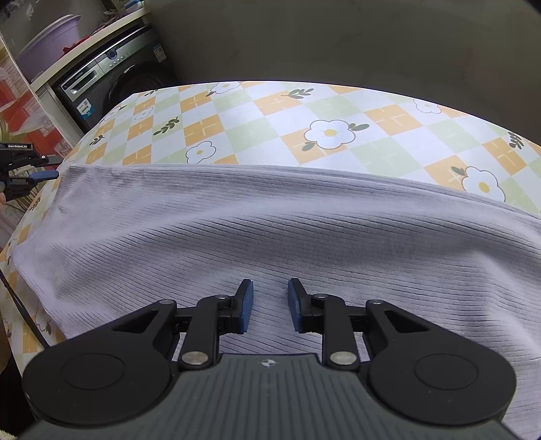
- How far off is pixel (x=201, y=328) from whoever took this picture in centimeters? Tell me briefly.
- I'd estimate 7.1 cm.
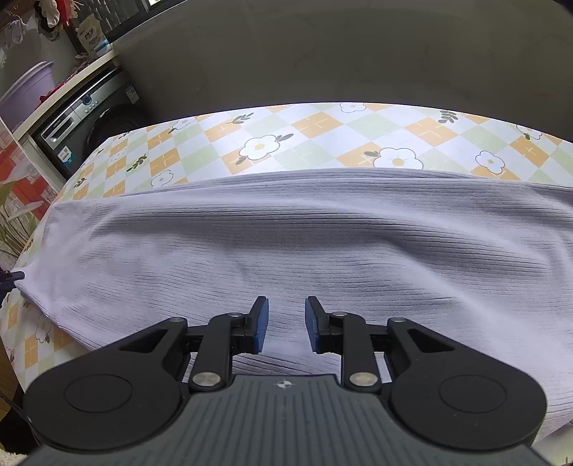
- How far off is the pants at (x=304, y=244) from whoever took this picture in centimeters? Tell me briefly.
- I'd estimate 21.1 cm.
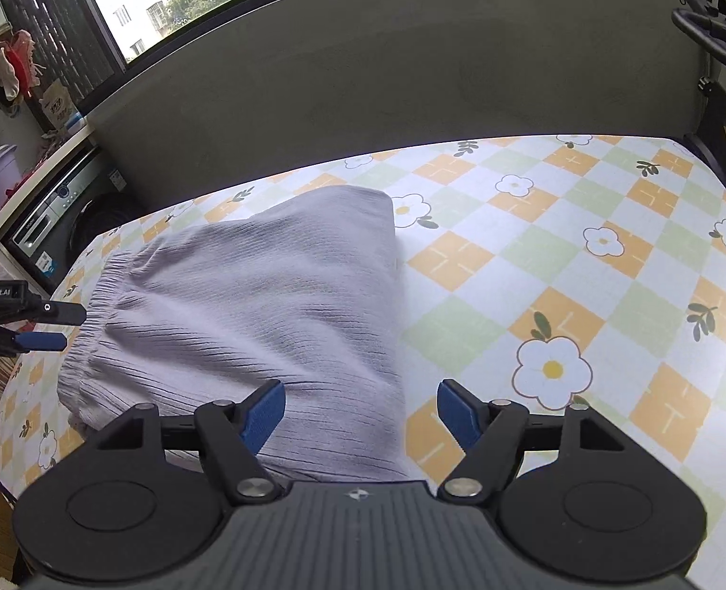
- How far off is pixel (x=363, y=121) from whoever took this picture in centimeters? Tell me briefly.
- I'd estimate 99.2 cm.
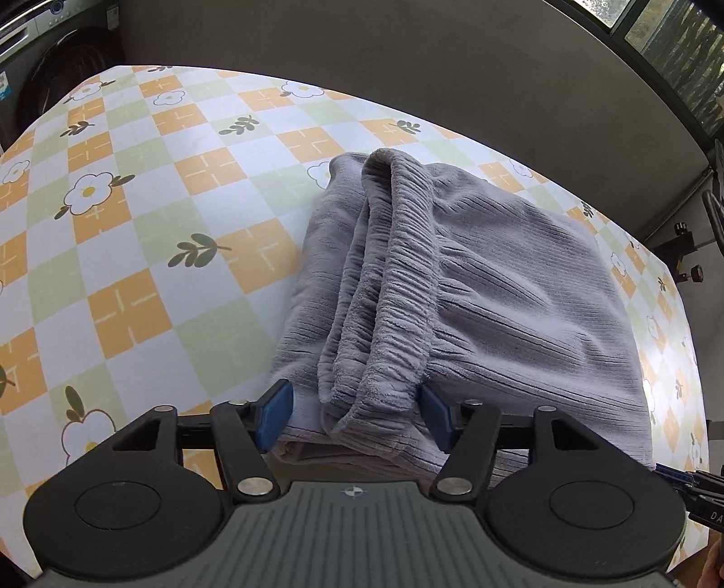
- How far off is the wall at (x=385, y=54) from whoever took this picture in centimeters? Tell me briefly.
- I'd estimate 77.9 cm.
